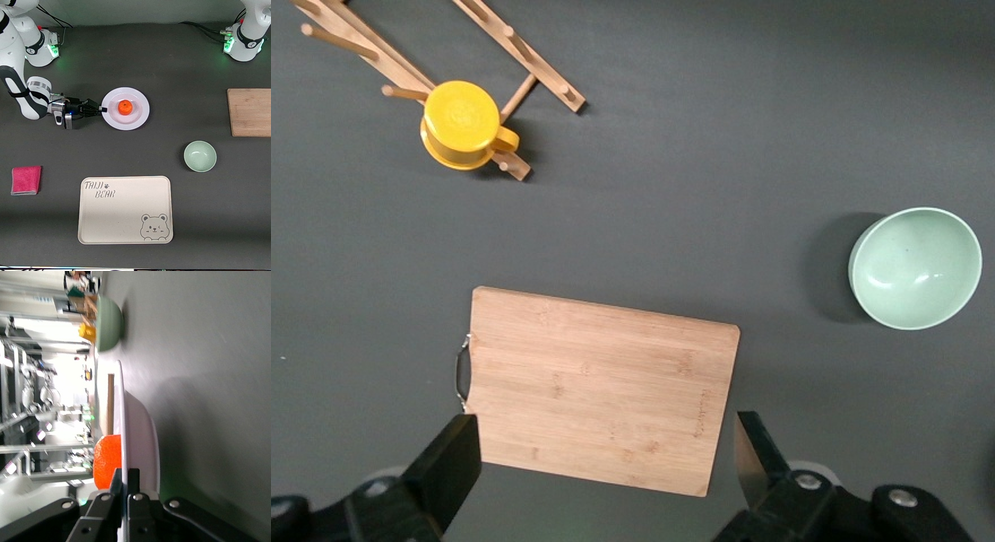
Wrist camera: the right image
[request] Could you tell me how far to the left or right the wooden cutting board at 599,389 is from the fingers, in centimetres? Format: JSON Count right as positive.
[reply] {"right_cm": -3.7}
[request] How far in front of the end effector tip, along its axis, is the wooden cutting board at 599,389, in centimetres? Format: JSON
[reply] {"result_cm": 38.2}
